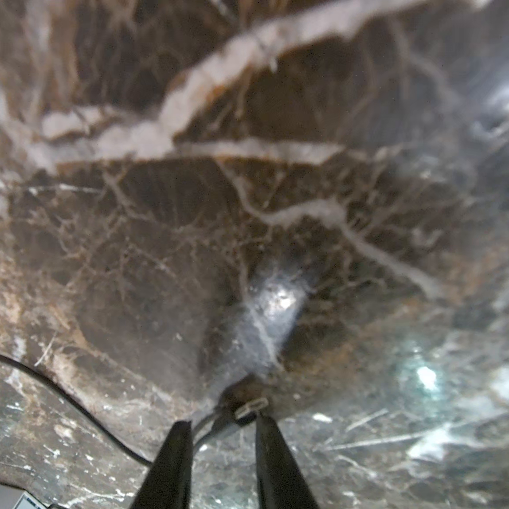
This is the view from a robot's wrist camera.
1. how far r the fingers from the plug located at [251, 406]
Close to 0.5 inches.
